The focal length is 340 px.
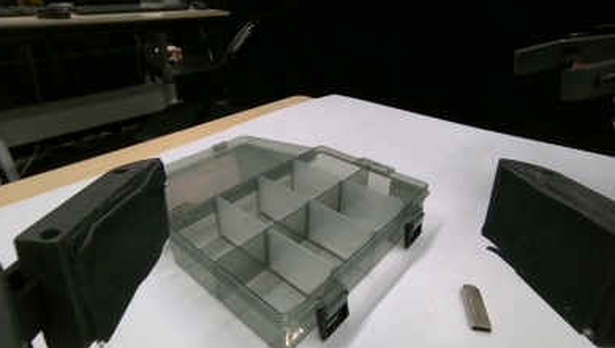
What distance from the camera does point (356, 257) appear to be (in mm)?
238

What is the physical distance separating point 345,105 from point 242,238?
1.435 ft

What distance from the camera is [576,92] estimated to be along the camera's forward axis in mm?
258

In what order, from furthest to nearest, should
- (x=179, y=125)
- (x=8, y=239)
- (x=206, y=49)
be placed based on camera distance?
(x=206, y=49) → (x=179, y=125) → (x=8, y=239)

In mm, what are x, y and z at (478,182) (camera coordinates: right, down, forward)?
(203, 10, 409)

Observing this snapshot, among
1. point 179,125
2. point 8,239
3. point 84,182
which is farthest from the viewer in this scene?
point 179,125

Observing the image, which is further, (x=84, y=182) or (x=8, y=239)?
(x=84, y=182)

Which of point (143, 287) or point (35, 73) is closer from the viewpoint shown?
point (143, 287)

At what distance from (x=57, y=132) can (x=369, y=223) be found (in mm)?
1591

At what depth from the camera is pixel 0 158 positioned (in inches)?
50.99

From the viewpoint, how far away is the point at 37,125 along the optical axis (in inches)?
53.68

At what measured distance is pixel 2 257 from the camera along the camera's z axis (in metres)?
0.278

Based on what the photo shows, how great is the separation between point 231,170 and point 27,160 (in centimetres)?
184.7

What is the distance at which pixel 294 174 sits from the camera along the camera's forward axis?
36.2 centimetres

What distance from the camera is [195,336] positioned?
0.733 ft

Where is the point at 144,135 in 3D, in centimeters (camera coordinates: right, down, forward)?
(-48.8, -11.6, 102.2)

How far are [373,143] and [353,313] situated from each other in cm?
30.6

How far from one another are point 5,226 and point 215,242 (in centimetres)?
19.8

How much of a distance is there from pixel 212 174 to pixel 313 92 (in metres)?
0.925

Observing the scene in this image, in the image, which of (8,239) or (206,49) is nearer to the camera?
(8,239)

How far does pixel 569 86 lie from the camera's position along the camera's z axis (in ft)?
0.849

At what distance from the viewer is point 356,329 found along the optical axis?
0.230m

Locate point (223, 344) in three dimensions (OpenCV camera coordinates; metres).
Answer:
(-0.054, 0.109, 0.219)
